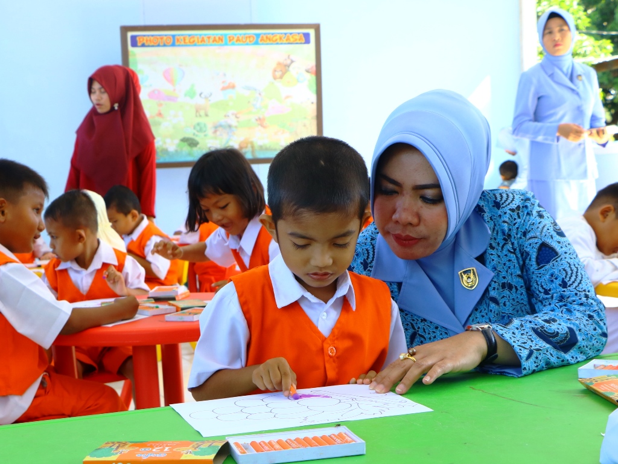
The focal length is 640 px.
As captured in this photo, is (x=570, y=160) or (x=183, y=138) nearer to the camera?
(x=570, y=160)

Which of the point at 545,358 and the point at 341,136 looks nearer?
the point at 545,358

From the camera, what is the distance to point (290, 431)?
0.86m

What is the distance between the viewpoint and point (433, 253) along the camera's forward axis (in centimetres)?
148

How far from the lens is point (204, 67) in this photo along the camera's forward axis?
243 inches

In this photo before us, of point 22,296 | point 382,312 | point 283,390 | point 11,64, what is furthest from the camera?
point 11,64

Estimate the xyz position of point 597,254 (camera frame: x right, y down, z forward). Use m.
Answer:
(1.33, 0.10, 3.00)

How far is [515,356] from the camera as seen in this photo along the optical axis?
119 centimetres

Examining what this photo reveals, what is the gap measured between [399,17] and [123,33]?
9.28ft

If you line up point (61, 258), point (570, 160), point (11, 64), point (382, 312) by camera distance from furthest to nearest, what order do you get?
point (11, 64) → point (570, 160) → point (61, 258) → point (382, 312)

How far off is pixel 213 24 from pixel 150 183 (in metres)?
2.13

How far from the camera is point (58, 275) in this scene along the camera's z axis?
2.85 meters

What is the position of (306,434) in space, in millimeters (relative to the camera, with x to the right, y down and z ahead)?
(-4, 264, 838)

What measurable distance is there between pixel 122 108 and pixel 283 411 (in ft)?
14.0

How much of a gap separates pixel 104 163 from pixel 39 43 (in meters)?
2.20

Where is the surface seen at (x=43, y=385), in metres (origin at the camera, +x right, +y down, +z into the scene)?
(-0.87, 0.50, 2.09)

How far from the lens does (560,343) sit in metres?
1.26

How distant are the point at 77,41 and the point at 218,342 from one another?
567cm

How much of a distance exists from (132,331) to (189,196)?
100cm

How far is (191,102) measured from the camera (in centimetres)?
615

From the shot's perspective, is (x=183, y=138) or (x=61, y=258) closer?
(x=61, y=258)

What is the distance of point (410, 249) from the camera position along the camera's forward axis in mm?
1427

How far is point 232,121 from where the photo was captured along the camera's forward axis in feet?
20.6
